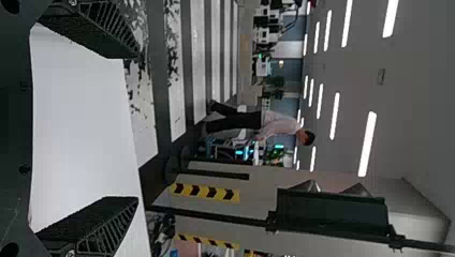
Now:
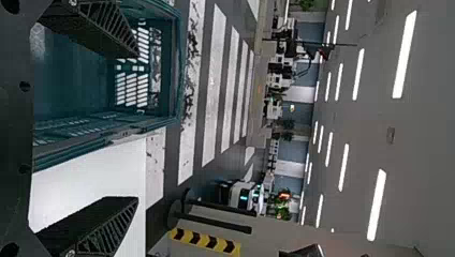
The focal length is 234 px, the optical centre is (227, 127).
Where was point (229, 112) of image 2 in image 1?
[216, 68]
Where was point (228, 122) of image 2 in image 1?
[216, 78]
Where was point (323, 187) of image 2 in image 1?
[315, 139]
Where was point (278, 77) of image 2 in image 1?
[265, 31]
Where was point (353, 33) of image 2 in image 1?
out of view
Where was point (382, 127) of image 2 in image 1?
[372, 70]
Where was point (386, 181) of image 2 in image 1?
[376, 122]
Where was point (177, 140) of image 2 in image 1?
[166, 96]
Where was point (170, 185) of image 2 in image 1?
[163, 143]
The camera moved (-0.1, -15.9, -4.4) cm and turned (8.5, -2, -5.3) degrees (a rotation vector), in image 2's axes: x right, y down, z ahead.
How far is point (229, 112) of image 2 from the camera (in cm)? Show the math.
Match in image 1: (216, 68)
Lens distortion: small
With the camera's turn undone = (216, 68) rotated by (-8.5, 2, 5.3) degrees = (228, 103)
Parallax in y = 103 - 112 = -9 px, too small to triangulate
Depth by eye ≈ 442.9 cm
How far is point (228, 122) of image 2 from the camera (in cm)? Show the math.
Match in image 1: (216, 78)
Lens distortion: small
With the camera's turn undone = (216, 78) rotated by (-8.5, 2, 5.3) degrees = (227, 113)
Parallax in y = 113 - 122 = -9 px, too small to triangulate
Depth by eye ≈ 446.2 cm
